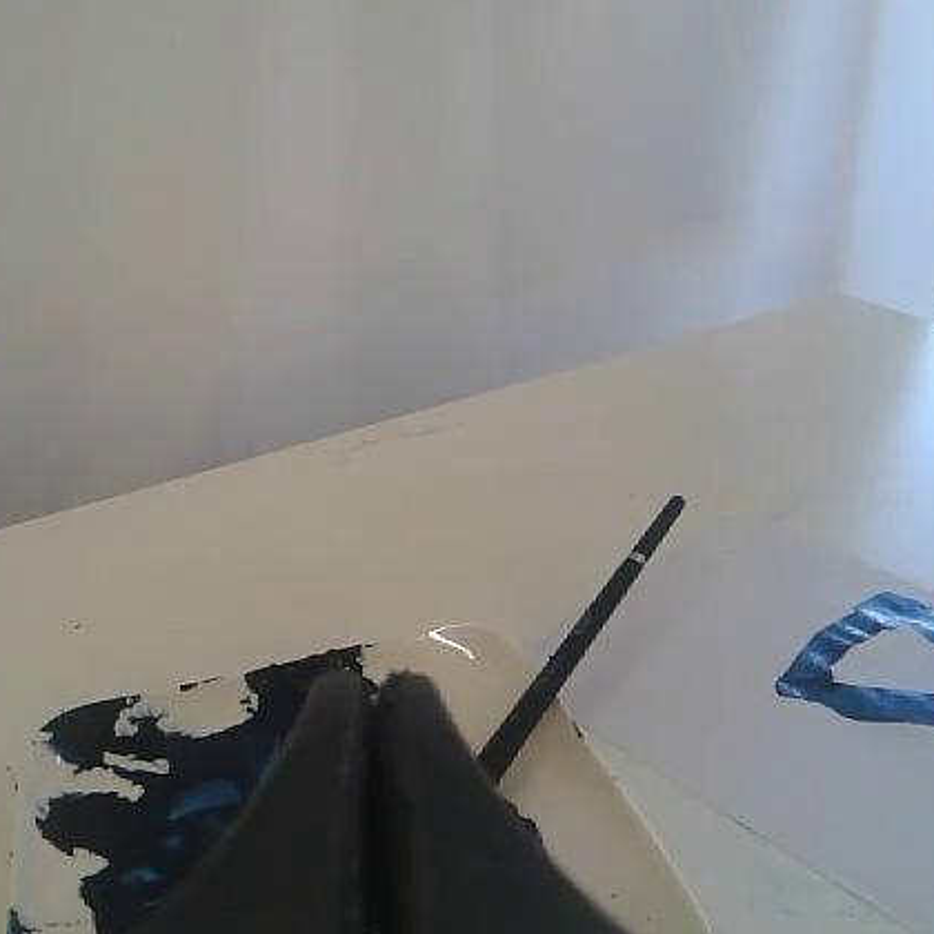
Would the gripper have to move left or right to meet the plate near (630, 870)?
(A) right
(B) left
(A) right
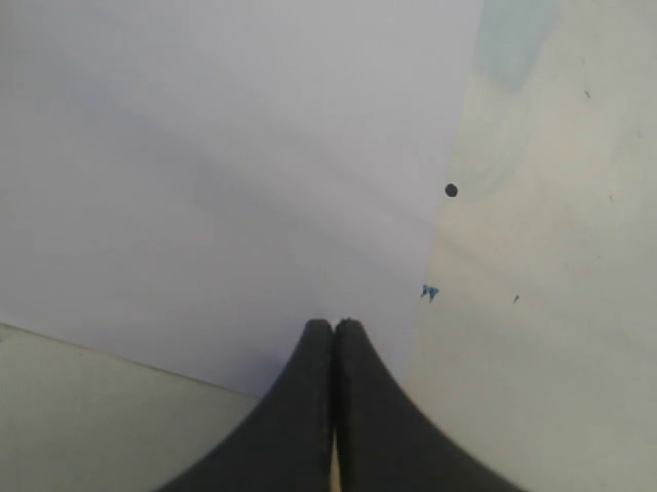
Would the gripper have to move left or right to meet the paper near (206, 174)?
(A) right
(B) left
(B) left
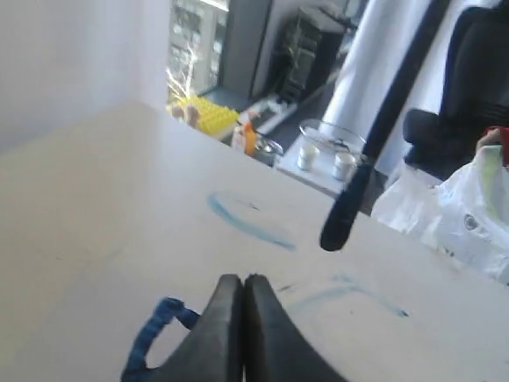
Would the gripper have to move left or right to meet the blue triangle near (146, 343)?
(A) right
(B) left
(B) left
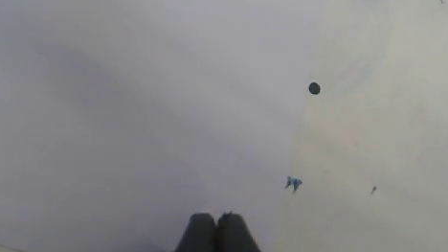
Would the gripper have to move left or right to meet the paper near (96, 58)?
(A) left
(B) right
(A) left
